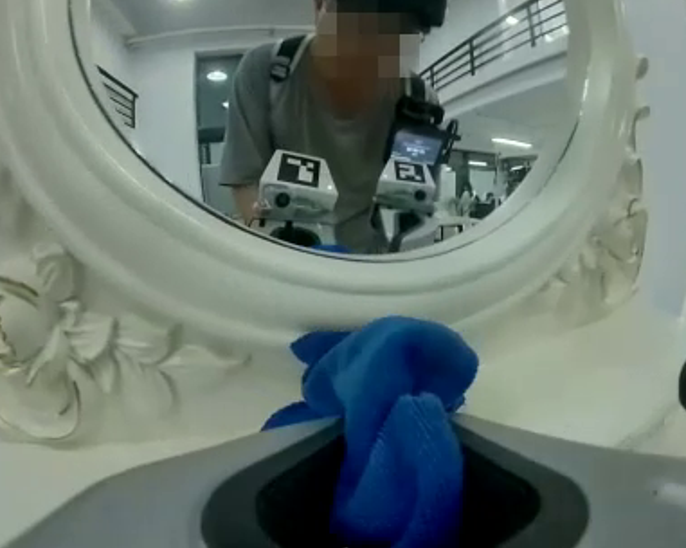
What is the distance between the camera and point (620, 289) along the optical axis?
218 mm

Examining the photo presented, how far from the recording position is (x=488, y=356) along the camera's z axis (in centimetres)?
19.9

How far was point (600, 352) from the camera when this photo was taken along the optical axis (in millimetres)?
192

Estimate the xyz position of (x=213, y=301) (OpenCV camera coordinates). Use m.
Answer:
(-0.062, 0.013, 0.126)

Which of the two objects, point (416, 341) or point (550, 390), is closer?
point (416, 341)

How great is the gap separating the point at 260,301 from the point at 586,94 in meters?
0.323

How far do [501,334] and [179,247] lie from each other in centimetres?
22.6

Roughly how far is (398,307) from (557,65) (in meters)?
4.471

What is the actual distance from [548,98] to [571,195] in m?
4.456

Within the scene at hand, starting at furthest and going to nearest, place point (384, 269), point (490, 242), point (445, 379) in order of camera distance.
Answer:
1. point (490, 242)
2. point (384, 269)
3. point (445, 379)

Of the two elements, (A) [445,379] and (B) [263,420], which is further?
(B) [263,420]

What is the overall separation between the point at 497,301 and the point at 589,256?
0.140 m

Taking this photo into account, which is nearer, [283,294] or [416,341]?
[416,341]

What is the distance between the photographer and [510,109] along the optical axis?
10.913ft

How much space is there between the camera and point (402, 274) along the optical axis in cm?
14.9

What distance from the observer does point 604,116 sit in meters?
0.162

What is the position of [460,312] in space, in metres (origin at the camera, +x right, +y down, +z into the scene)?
(0.073, 0.024, 0.159)

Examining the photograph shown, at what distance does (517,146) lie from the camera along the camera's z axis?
3.641 m

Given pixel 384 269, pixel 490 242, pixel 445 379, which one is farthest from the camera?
pixel 490 242

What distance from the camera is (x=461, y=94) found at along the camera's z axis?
3805 millimetres

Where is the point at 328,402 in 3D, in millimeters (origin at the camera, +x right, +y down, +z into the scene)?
(-7, 55, 110)

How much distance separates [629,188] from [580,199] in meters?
0.109

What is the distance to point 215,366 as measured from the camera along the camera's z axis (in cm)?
14.9
